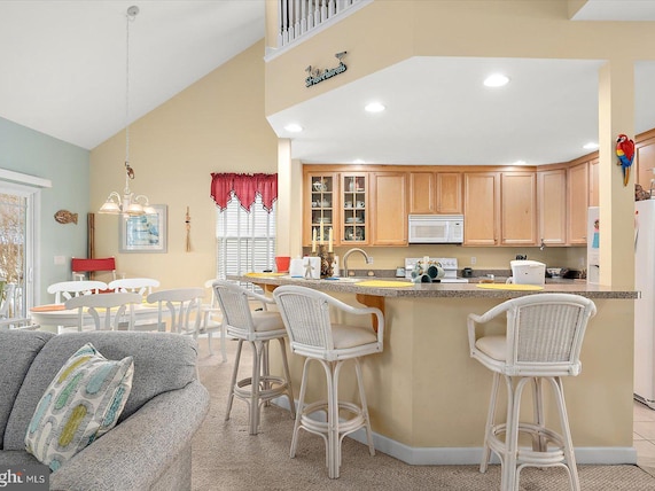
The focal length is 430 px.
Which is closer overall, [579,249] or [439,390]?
[439,390]

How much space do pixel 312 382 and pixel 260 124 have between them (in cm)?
421

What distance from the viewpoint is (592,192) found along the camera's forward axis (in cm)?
479

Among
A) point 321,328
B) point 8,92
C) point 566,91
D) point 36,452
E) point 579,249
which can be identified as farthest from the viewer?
point 579,249

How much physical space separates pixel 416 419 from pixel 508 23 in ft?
7.66

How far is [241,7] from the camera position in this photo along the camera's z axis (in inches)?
202

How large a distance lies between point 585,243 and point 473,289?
3551 mm

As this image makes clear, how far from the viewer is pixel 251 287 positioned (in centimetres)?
626

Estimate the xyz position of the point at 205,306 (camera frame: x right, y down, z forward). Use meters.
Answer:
(-1.37, 0.69, 4.93)

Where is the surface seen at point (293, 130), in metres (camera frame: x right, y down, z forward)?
(-0.31, -1.05, 3.97)

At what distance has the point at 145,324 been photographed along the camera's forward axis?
12.9 feet

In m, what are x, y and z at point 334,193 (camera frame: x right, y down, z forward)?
(0.09, -0.69, 5.73)

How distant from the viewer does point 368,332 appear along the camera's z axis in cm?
252

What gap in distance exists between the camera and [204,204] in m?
6.21

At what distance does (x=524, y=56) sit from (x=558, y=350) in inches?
65.7

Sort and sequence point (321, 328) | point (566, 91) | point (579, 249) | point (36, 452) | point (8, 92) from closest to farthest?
point (36, 452) → point (321, 328) → point (566, 91) → point (8, 92) → point (579, 249)

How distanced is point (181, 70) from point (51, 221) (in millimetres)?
2528

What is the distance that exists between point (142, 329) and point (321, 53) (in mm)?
2916

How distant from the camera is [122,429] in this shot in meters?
1.36

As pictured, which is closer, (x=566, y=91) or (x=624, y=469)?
(x=624, y=469)

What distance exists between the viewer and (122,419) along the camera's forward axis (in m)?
1.57

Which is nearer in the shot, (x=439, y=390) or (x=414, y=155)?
(x=439, y=390)

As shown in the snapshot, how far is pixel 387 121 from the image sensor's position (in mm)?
3692
